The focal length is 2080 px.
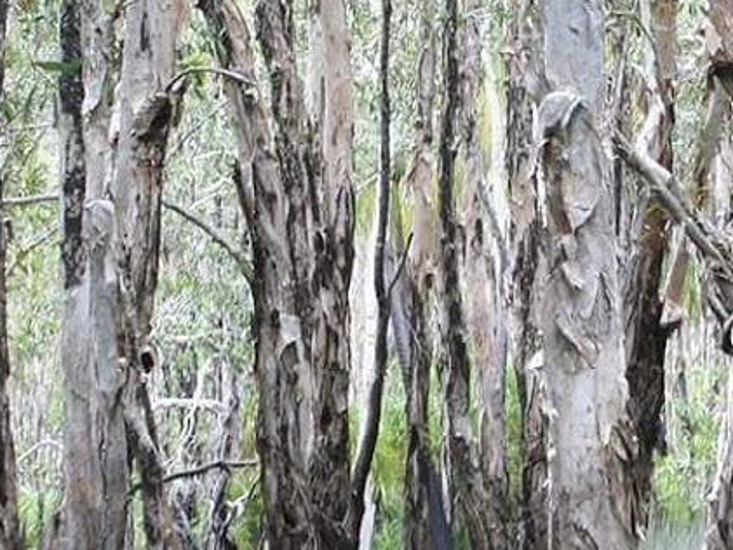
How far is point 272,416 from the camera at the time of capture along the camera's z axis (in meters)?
13.3

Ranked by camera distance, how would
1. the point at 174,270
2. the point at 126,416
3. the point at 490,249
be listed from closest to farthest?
the point at 126,416, the point at 490,249, the point at 174,270

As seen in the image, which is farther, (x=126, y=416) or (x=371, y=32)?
(x=371, y=32)

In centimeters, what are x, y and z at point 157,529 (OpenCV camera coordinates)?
(-104, 128, 1052)

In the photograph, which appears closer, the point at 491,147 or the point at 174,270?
the point at 491,147

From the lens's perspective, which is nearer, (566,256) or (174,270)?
(566,256)

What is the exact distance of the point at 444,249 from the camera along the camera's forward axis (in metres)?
14.4

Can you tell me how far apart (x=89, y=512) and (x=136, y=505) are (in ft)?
33.0

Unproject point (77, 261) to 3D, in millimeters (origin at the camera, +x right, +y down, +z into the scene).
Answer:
(-1246, -56, 9128)

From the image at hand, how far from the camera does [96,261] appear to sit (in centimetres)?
911

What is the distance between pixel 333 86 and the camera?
47.3 feet

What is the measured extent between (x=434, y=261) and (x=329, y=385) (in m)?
3.17

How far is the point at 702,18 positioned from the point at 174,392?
13.7 m

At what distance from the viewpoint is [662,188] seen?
973cm

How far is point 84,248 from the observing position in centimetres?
913

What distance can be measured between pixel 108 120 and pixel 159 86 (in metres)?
2.24

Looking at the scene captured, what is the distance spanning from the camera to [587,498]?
6623 mm

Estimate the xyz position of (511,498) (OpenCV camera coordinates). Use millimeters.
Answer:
(1058, 1642, 15188)

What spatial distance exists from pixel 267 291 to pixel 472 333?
436 cm

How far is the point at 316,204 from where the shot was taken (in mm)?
13413

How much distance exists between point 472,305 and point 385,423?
10.5ft

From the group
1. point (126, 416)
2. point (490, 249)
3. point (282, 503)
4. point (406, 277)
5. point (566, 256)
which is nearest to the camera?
point (566, 256)

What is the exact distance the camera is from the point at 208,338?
972 inches
